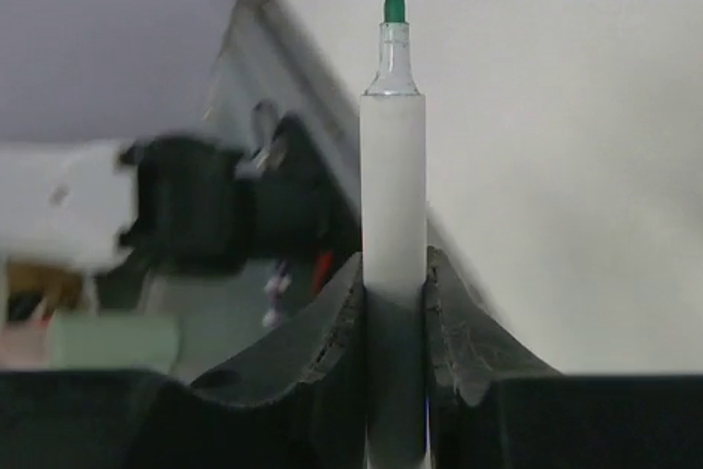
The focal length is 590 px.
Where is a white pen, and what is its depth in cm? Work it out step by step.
Position in the image: (393, 104)
Edge pixels: (363, 251), (426, 250)
Size in the image = √((426 − 363)² + (251 − 250)²) = 63 px
Physical size ≈ 1.2 cm
Depth = focal length × physical size / size in the image = 590 × 1.2 / 63 = 11.2 cm
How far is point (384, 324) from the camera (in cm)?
11.5
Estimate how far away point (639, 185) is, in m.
0.239
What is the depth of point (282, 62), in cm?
52.1
